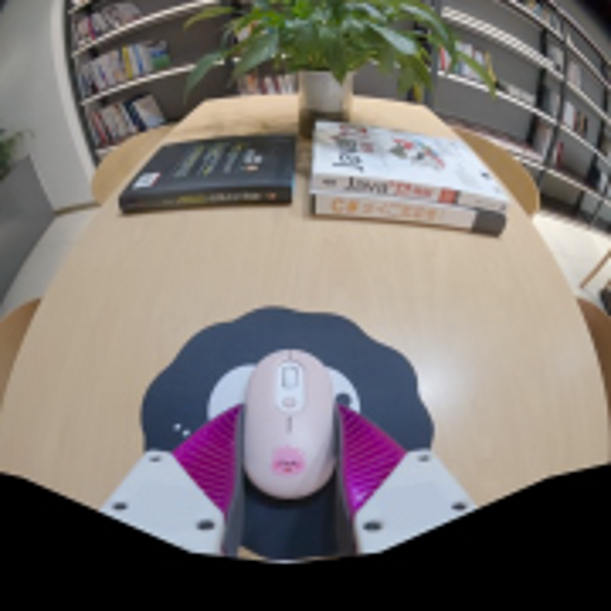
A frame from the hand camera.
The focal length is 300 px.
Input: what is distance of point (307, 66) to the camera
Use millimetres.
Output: It's about 370 millimetres away.
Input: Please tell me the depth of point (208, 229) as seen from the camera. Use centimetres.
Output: Roughly 32.9 centimetres from the viewpoint.
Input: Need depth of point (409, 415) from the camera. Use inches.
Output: Somewhere near 8.0 inches.
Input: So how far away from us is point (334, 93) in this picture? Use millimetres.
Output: Point (334, 93) sits about 413 millimetres away.
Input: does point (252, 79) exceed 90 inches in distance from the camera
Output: no
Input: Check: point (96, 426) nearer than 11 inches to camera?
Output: yes
